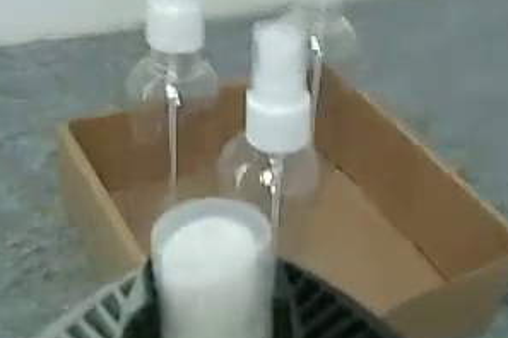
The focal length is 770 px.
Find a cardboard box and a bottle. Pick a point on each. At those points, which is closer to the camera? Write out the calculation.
Cardboard box: at (406, 239), depth ~ 38.3 cm
Bottle: at (175, 81), depth ~ 31.0 cm
Depths: 31.0 < 38.3
Closer to the camera: bottle
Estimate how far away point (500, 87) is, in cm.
50.2
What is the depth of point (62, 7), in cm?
48.7
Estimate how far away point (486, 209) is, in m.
0.334
